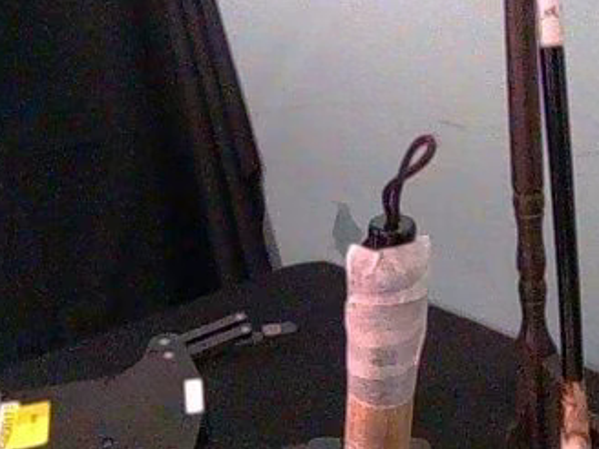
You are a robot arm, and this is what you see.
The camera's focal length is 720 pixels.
- the taped handle @ <377, 376> depth value: 11.9 centimetres
- depth of the point at <488, 134>: 56.4 centimetres
- viewer distance to the point at <95, 340>: 81.3 centimetres
